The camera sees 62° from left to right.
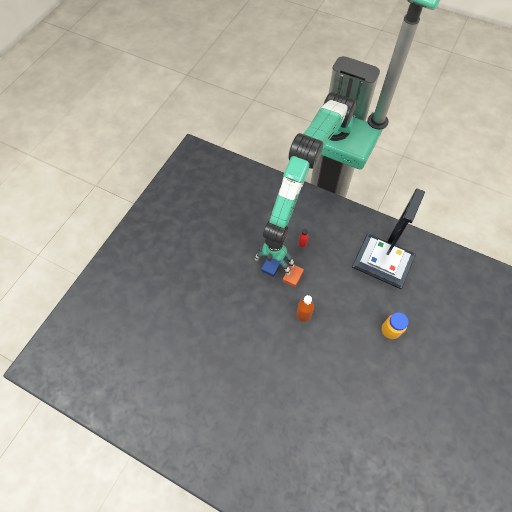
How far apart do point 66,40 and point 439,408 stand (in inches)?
153.22

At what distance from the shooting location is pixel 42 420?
229.5 centimetres

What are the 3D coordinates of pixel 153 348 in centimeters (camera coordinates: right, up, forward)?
(-39.9, -36.0, 166.8)

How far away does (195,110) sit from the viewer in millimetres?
3258

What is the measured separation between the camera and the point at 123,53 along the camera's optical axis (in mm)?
3550

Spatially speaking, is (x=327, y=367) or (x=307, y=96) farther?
(x=307, y=96)

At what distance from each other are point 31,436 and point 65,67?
2797 mm

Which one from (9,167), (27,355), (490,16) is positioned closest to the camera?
(27,355)

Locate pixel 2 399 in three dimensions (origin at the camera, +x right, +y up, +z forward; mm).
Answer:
(-1388, -786, 2346)

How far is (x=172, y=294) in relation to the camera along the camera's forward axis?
176.6cm

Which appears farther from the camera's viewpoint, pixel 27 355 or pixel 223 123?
pixel 223 123

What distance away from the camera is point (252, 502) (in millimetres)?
1433

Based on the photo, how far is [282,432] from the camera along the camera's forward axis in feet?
5.01

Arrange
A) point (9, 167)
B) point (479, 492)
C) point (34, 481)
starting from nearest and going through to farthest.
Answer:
point (479, 492) → point (34, 481) → point (9, 167)

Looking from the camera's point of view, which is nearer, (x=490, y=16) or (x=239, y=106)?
(x=239, y=106)

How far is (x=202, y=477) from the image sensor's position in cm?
146.9

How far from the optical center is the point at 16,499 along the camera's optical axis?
213.3 cm

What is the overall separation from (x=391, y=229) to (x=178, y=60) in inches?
99.02

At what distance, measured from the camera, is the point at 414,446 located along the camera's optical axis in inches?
59.08

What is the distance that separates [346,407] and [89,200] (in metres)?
2.20

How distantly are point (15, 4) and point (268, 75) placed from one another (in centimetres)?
214.3

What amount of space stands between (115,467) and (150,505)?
26.0cm

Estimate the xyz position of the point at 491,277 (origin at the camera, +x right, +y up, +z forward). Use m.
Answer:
(0.977, -0.089, 1.777)
